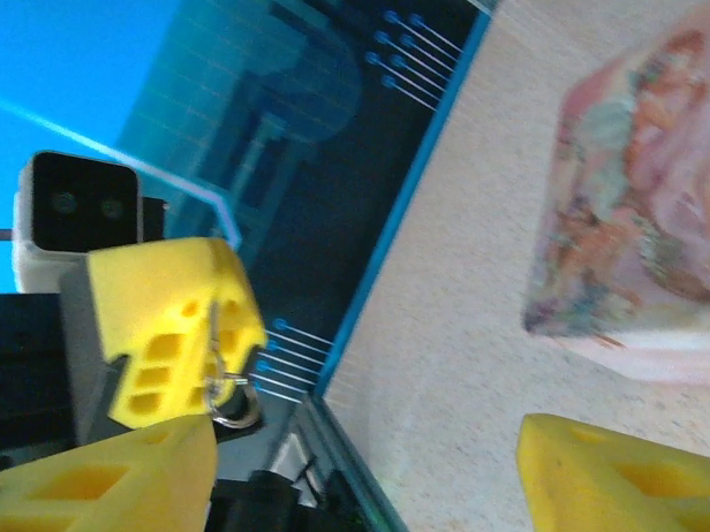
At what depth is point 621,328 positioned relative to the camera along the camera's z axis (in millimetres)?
194

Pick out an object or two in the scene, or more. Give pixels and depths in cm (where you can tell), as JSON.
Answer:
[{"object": "table", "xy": [461, 288], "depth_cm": 47.2}, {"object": "key", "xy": [219, 346], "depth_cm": 14.2}, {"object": "small silvery ring", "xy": [236, 409]}]

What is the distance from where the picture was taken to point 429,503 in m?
0.384

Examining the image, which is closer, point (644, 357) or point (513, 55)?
point (644, 357)

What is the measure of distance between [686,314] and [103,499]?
19.9 centimetres

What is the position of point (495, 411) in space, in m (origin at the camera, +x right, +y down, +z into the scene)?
(0.112, 0.117, 0.359)

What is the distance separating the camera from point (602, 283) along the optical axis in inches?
8.39

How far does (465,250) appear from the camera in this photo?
49.6 cm

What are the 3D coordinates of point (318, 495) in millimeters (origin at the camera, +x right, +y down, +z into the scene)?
(-45, 283, 550)

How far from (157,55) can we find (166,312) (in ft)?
2.099

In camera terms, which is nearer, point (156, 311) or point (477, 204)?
point (156, 311)

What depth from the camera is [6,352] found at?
0.148 m

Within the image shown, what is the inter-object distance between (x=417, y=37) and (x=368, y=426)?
61.2 centimetres

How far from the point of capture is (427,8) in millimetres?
740

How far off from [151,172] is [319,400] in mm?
425

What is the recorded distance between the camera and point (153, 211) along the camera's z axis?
21.0cm

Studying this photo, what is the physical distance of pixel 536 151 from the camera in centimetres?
45.1

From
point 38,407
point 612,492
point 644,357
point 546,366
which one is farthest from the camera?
point 546,366
